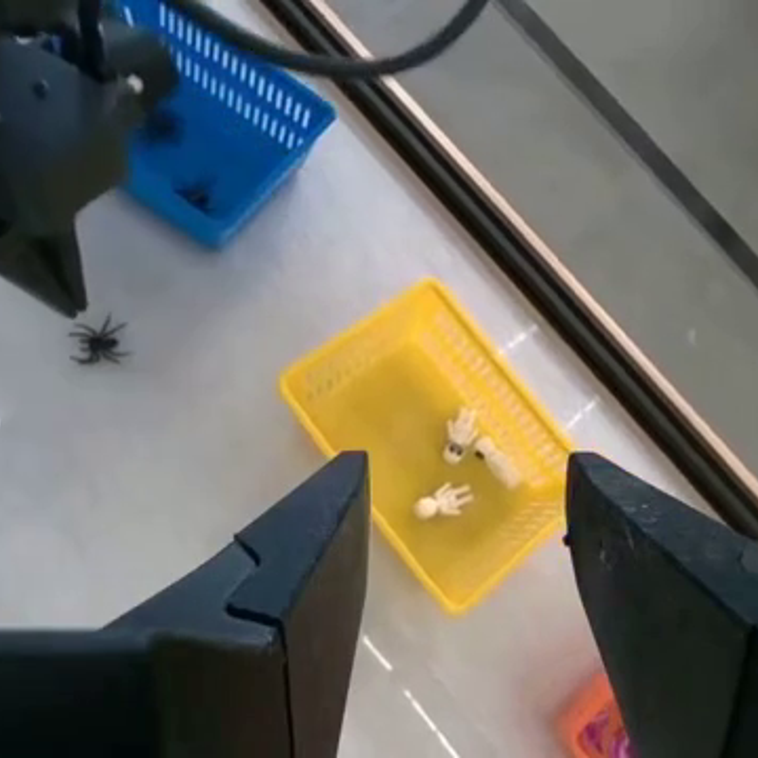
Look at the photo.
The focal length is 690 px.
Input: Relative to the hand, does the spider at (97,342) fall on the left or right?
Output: Left, as far as I can tell.
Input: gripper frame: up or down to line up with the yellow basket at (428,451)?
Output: Move down.
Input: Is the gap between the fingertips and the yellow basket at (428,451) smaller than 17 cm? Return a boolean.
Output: False
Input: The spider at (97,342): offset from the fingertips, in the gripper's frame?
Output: It's 19.6 cm to the left, 6.4 cm down and 27.8 cm forward.
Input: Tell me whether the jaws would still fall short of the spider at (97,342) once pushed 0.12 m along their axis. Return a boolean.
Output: True
